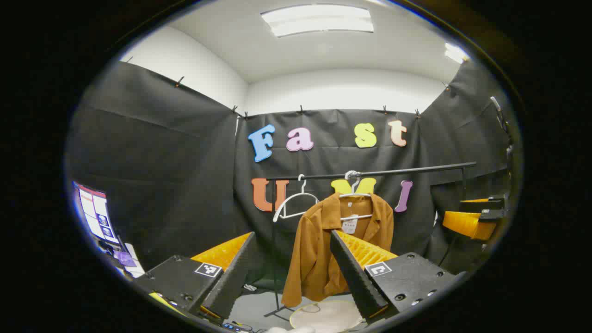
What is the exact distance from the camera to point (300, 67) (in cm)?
169.7

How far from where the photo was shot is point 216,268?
0.066 m

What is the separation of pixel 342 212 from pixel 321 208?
0.085 m

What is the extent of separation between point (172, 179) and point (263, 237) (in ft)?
2.633

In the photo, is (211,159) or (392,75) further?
(392,75)

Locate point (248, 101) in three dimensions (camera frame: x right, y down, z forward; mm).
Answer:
(-758, -1155, 1908)

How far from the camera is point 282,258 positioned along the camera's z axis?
0.949 meters

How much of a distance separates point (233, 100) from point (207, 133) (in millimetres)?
1159

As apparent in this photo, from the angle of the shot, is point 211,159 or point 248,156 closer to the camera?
point 211,159

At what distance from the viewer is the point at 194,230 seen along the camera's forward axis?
27.30 inches

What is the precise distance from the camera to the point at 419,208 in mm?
794

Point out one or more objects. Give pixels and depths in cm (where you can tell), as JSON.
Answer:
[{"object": "round pale laundry hamper", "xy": [325, 316]}, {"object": "black rail", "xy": [370, 173]}, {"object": "screen", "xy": [94, 213]}, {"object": "empty white hanger", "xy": [296, 200]}, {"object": "brown jacket", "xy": [318, 249], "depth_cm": 40.4}]

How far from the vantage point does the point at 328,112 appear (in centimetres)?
112.1

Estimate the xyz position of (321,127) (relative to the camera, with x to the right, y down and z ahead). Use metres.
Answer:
(0.173, -0.367, 1.106)

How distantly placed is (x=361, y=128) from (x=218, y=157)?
3.609 feet

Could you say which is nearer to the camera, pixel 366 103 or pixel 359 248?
pixel 359 248

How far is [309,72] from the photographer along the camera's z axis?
173.8 cm

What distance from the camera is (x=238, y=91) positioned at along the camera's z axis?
71.59 inches
